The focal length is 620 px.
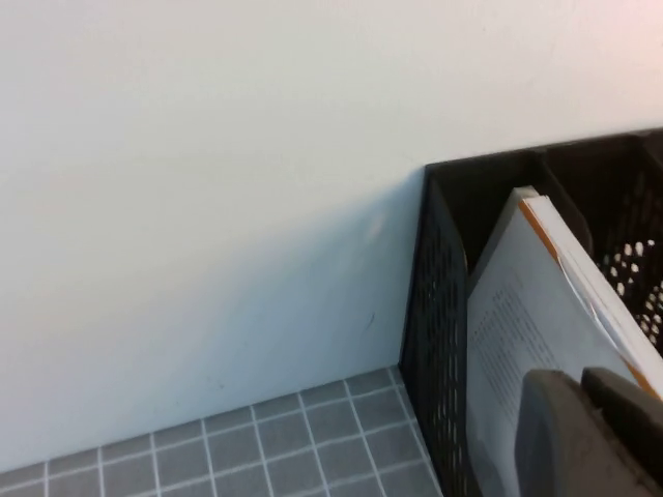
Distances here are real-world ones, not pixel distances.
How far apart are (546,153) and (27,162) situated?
36.2cm

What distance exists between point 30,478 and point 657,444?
66.5cm

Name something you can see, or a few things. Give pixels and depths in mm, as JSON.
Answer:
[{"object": "stand", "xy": [434, 312], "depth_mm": 523}, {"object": "grey book", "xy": [527, 312], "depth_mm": 460}]

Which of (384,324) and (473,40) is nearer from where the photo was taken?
(473,40)

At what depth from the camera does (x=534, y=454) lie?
10.2cm

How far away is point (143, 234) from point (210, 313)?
114 millimetres

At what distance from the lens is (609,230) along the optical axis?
0.561 metres

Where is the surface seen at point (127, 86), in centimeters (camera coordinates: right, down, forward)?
(-11.2, -9.6, 35.3)

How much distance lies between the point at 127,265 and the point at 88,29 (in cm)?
18.8

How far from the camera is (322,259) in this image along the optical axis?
1.705ft

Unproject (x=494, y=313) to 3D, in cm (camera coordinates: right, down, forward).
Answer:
(13.8, 4.7, 51.8)

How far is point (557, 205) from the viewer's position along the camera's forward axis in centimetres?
46.7

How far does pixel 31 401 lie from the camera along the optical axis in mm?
557

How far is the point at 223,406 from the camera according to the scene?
66.0cm

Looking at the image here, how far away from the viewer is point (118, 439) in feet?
2.135

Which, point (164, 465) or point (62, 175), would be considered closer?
point (62, 175)

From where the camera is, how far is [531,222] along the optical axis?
17.51 inches
